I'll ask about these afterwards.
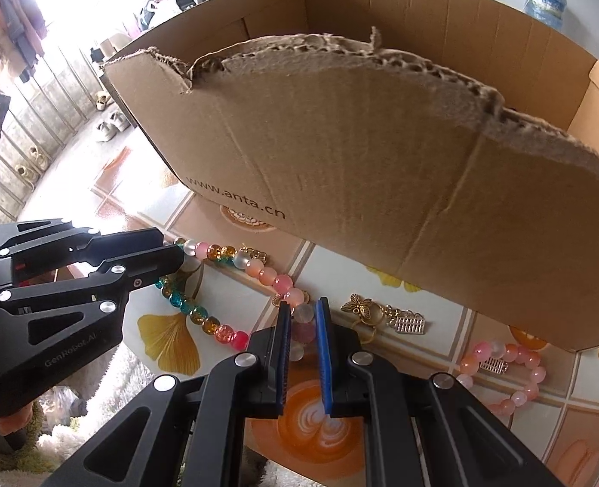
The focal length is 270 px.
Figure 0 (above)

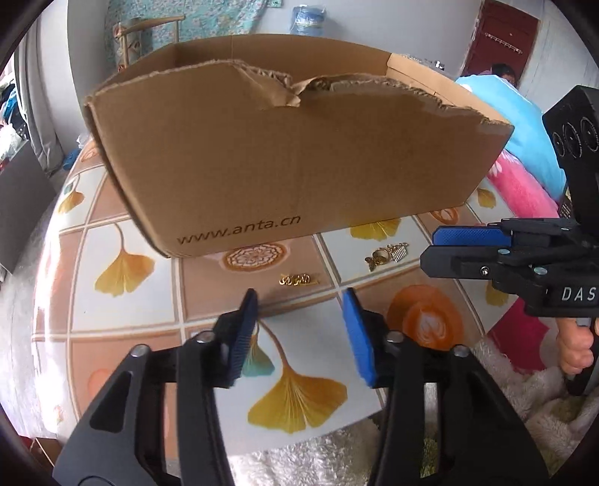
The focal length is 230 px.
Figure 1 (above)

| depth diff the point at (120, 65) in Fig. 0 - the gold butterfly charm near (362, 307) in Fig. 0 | -5.2 cm |
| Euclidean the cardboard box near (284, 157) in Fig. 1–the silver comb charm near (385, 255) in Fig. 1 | 10.6 cm |
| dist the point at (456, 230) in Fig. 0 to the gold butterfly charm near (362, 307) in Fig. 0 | 6.7 cm |
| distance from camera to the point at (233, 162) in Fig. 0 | 11.4 cm |
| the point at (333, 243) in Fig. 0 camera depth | 13.6 cm |
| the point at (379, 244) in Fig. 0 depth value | 11.4 cm |
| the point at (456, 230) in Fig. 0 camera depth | 7.6 cm |
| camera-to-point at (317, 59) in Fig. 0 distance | 4.8 cm |
